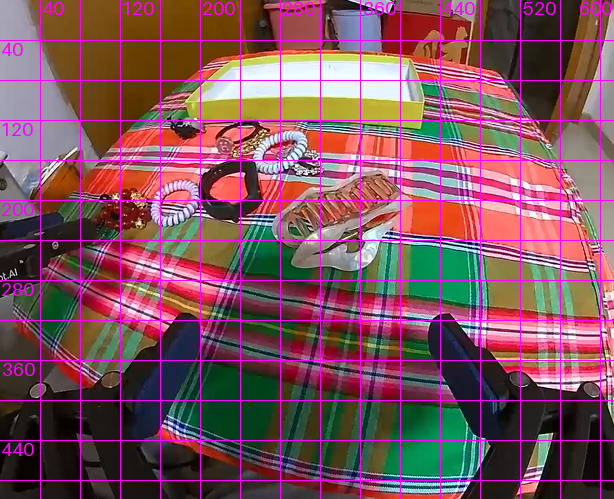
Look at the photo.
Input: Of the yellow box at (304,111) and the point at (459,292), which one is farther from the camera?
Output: yellow box at (304,111)
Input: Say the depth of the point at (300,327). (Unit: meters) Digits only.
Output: 0.176
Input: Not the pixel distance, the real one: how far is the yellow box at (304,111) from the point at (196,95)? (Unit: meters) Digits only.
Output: 0.153
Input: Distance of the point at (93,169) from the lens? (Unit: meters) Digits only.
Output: 0.311
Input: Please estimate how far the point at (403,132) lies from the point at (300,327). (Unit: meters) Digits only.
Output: 0.228
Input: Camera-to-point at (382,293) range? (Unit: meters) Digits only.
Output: 0.184
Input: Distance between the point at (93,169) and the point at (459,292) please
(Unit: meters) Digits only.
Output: 0.432
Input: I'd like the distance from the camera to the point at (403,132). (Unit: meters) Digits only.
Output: 0.284
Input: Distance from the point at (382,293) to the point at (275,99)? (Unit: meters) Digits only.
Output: 0.230
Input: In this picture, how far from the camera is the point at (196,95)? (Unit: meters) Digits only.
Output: 0.326
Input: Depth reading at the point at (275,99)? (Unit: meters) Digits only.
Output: 0.286
